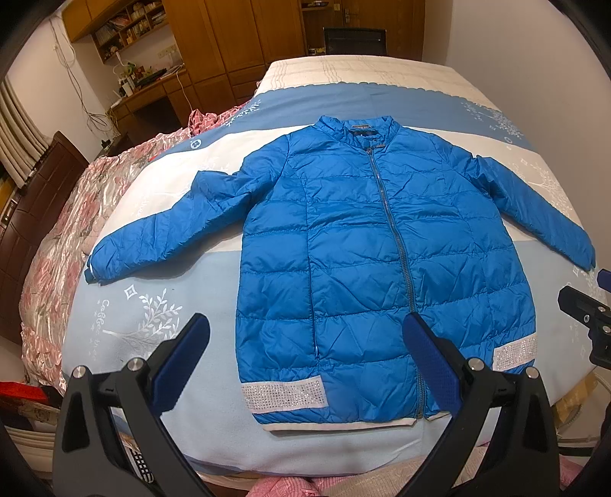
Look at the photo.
| depth reading for the spot at (x=436, y=306) | 268 mm. |
| the spot at (x=345, y=102) camera depth | 576 mm. |
| the spot at (x=199, y=159) to the spot at (x=280, y=300) depth separation | 222 mm. |
